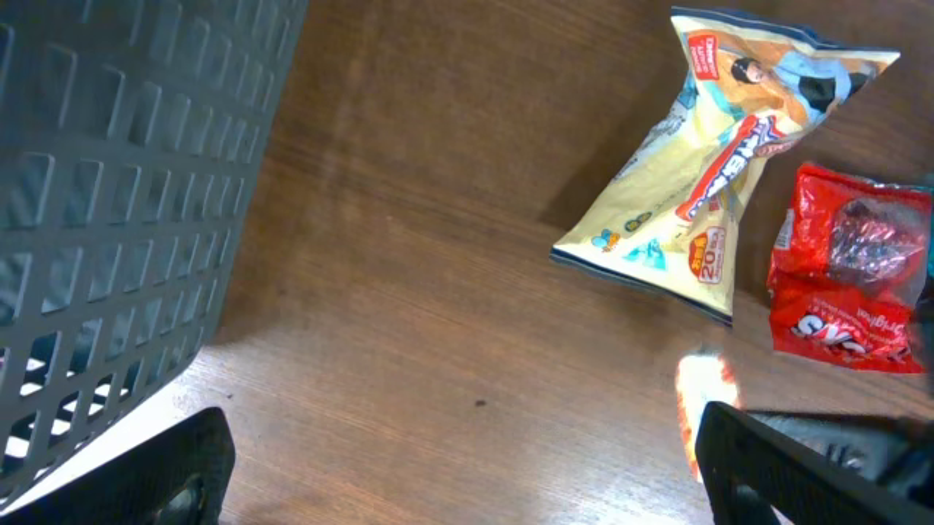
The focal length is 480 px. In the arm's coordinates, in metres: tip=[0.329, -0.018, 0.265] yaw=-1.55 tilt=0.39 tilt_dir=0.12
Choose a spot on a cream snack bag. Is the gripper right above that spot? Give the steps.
Cream snack bag: at (774, 78)
Where the gripper would land: (480, 281)
Gap right in the picture ≈ 0.166 m
Gap up in the picture ≈ 0.128 m
Picture right, in the arm's axes = (cos(yaw), sin(yaw)) = (cos(-1.55), sin(-1.55)) = (0.021, -1.000)
Picture up, in the arm's axes = (-sin(yaw), cos(yaw)) = (1.000, 0.021)
Move = gap right × picture right + gap up × picture up = 0.166 × (0.021, -1.000) + 0.128 × (1.000, 0.021) = (0.131, -0.163) m
Target = tip + move = (0.329, -0.018) + (0.131, -0.163) = (0.460, -0.181) m
Length of the move = √(0.131² + (-0.163)²) = 0.209 m
Lined up (within 0.02 m)? 0.209 ≥ 0.02, so no
